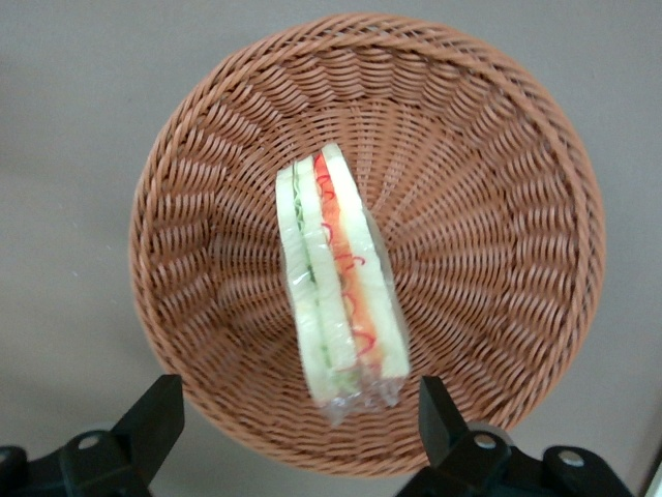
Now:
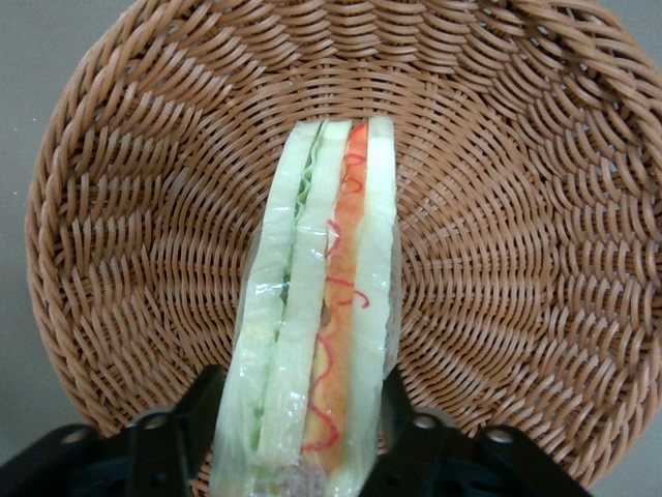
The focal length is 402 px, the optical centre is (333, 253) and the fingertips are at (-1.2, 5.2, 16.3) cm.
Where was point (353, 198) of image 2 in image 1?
[330, 203]
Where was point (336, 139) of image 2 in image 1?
[306, 171]
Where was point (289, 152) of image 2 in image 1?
[279, 194]
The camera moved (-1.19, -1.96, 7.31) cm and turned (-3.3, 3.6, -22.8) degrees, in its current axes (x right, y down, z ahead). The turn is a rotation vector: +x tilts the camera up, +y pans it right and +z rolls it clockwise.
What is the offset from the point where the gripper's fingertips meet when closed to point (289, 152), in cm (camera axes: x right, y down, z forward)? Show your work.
Match in image 1: (279, 194)
Lens distortion: small
Without the rotation = (279, 194) rotated by (3.3, -3.6, 22.8) degrees = (285, 148)
Parallax in x = 285 - 289 = -4 px, too small to triangulate
Depth ≈ 16.5 cm
Right of the camera = (x - centre x) × depth / focal length = (289 - 333) × 16.5 / 402 = -1.8 cm
Down from the camera = (y - centre y) × depth / focal length = (152 - 253) × 16.5 / 402 = -4.1 cm
From the fingertips = (right, down, depth) - fingertips = (-1.8, -4.1, 16.5) - (-1.2, 5.2, 16.3) = (-0.6, -9.3, 0.2) cm
Between the fingers? no
